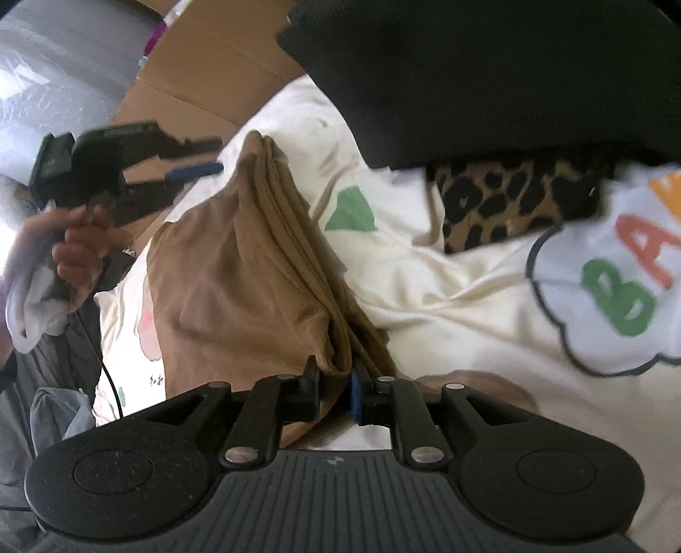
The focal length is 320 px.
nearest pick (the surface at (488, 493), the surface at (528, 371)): surface at (488, 493)
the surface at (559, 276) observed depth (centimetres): 12
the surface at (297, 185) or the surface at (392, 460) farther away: surface at (297, 185)
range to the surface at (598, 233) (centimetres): 11
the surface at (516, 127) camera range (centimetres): 11
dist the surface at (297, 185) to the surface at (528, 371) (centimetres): 24
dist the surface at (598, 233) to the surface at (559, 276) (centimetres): 3
